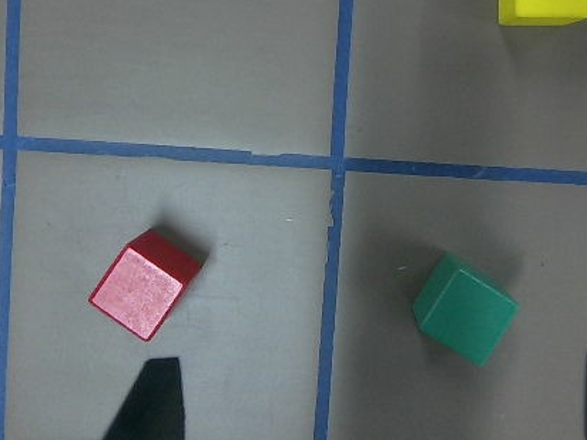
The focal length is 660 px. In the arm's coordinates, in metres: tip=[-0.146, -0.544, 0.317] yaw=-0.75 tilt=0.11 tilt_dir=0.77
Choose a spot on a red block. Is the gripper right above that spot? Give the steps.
Red block: at (147, 278)
Where the gripper would land: (346, 209)
Offset right in the picture ≈ -0.132 m
Offset up in the picture ≈ -0.037 m
Picture right, in the arm's axes = (cos(yaw), sin(yaw)) = (cos(-0.75), sin(-0.75)) = (0.732, -0.682)
Picture up, in the arm's axes = (-sin(yaw), cos(yaw)) = (0.682, 0.732)
Move = offset right × picture right + offset up × picture up = -0.132 × (0.732, -0.682) + (-0.037) × (0.682, 0.732) = (-0.122, 0.063) m
Target = tip + move = (-0.146, -0.544) + (-0.122, 0.063) = (-0.268, -0.481) m
Length of the move = √((-0.122)² + 0.063²) = 0.137 m
Lined up (within 0.02 m)? 0.137 ≥ 0.02, so no
